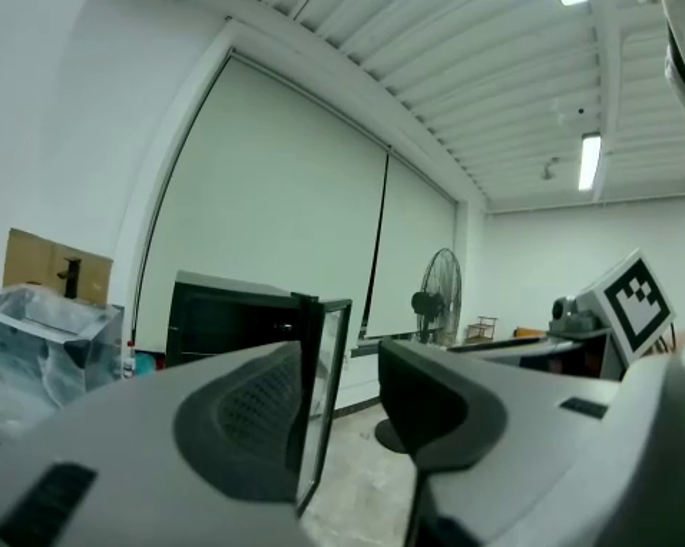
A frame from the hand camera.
Which one's nearer, the surface at column 364, row 418 or the surface at column 529, row 252?
=> The surface at column 364, row 418.
If you measured straight from the surface at column 529, row 252 to the surface at column 326, row 125 with a ruler, what would you get? Report lengths in metres.
=> Approx. 3.85 meters.
The surface at column 326, row 125 and the surface at column 522, row 171: how much farther off is the second one? Report lengths in metres.
=> Approx. 0.84 meters.
